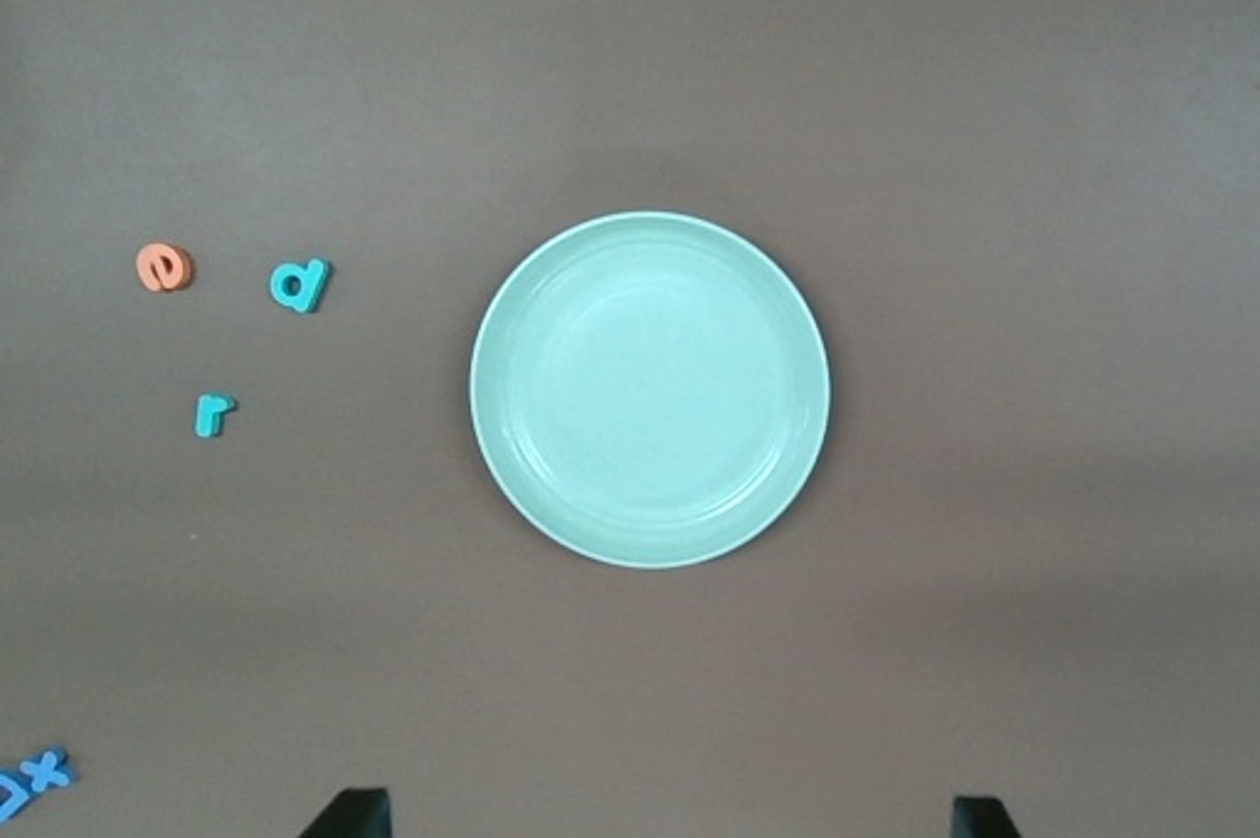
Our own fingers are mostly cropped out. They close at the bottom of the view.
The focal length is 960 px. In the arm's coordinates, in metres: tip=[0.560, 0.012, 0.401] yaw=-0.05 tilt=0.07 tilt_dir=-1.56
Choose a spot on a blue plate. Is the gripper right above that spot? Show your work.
Blue plate: pixel (647, 373)
Where the gripper would land: (714, 446)
Error right in the picture ≈ -0.038 m
Error up in the picture ≈ 0.043 m
Picture right, in the arm's axes = (cos(yaw), sin(yaw)) = (cos(-0.05), sin(-0.05)) = (0.999, -0.050)
Picture up, in the arm's axes = (-sin(yaw), cos(yaw)) = (0.050, 0.999)
Move = error right × picture right + error up × picture up = -0.038 × (0.999, -0.050) + 0.043 × (0.050, 0.999) = (-0.036, 0.045) m
Target = tip + move = (0.560, 0.012) + (-0.036, 0.045) = (0.524, 0.057) m
Length of the move = √((-0.036)² + 0.045²) = 0.058 m
Lined up (within 0.02 m)? 0.058 ≥ 0.02, so no
